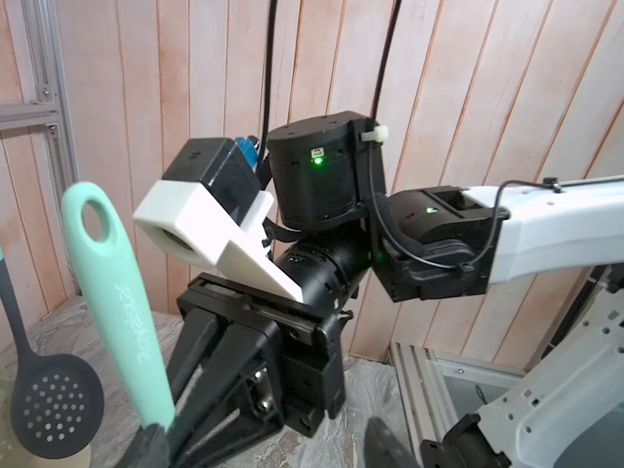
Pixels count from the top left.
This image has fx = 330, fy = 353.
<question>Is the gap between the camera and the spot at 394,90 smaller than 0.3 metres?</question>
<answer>no</answer>
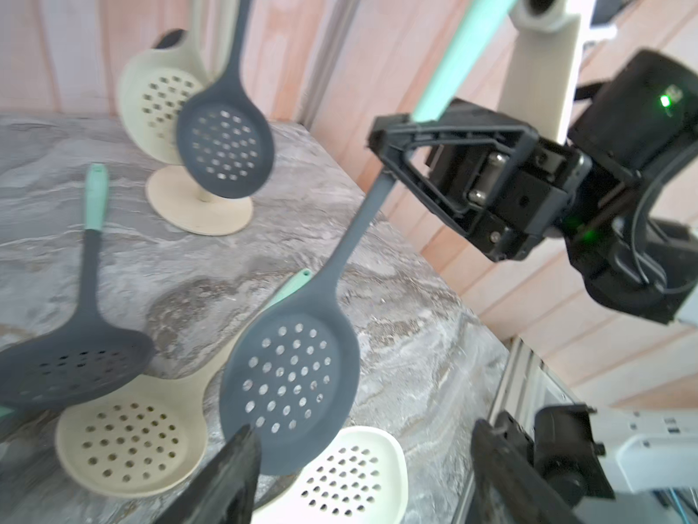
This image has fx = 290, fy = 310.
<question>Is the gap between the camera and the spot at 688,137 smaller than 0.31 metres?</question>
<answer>yes</answer>
